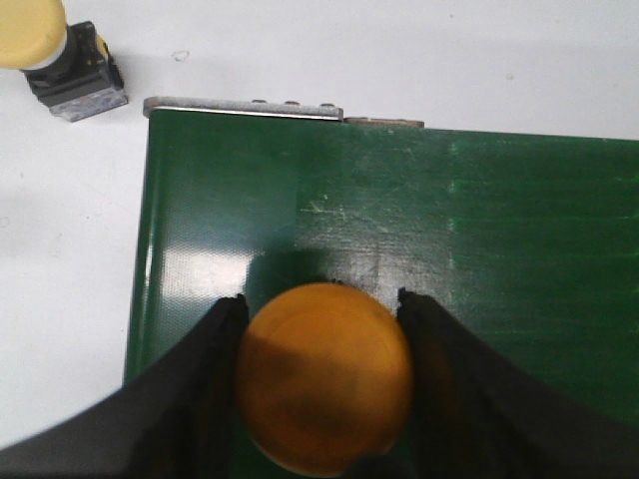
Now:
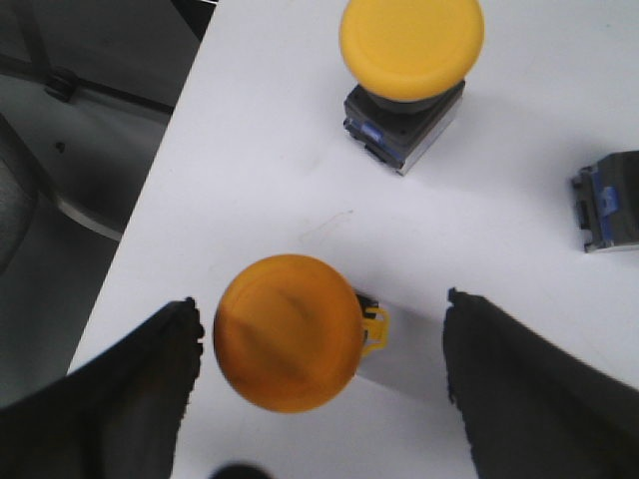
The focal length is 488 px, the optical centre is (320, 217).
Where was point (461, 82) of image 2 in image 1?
out of view
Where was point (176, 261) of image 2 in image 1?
out of view
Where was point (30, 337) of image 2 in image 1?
out of view
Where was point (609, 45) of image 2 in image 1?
out of view
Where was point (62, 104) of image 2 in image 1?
out of view
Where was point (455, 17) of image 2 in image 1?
out of view
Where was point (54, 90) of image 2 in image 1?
out of view
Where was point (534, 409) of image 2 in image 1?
on the gripper
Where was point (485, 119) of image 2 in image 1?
out of view
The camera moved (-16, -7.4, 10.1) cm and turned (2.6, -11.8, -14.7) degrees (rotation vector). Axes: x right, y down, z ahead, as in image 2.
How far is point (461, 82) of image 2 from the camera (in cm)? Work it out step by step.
Match in image 1: out of view, so can't triangulate
Depth by eye ≈ 16.8 cm
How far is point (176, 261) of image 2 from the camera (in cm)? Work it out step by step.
Match in image 1: out of view, so can't triangulate
Depth by eye ≈ 20.5 cm
